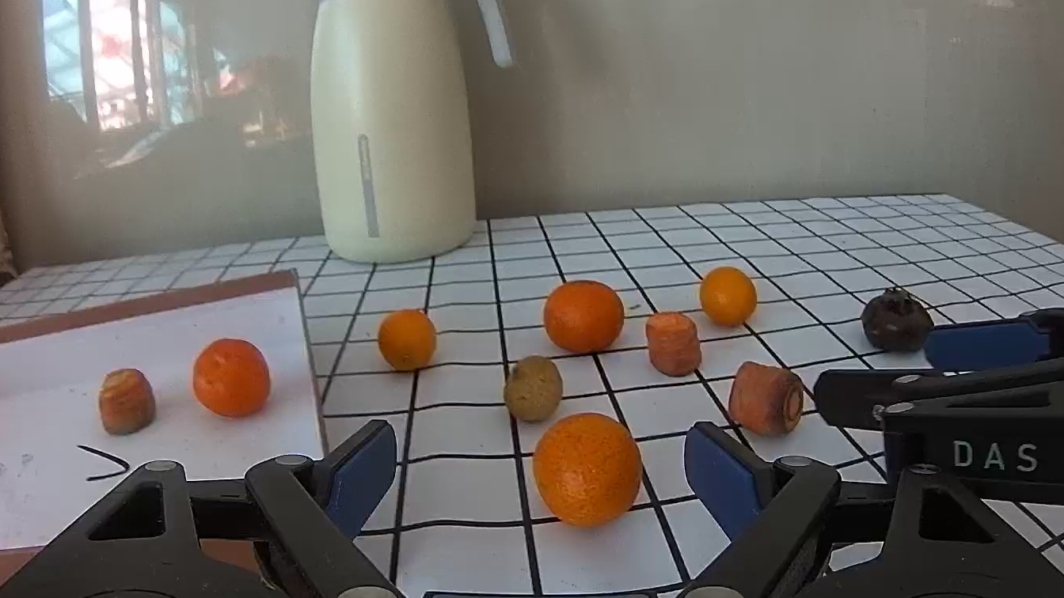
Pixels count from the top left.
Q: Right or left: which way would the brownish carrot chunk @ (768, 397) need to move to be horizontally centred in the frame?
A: left
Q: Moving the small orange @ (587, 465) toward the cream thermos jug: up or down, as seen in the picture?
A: up
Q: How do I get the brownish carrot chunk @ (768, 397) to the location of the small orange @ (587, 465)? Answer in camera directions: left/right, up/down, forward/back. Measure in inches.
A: 3.0 inches left, then 0.5 inches down, then 1.6 inches back
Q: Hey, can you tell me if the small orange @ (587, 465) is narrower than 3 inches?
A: yes
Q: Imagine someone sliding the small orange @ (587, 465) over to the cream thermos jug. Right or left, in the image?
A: left
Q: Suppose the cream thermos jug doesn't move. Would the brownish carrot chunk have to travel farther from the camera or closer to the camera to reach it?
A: farther
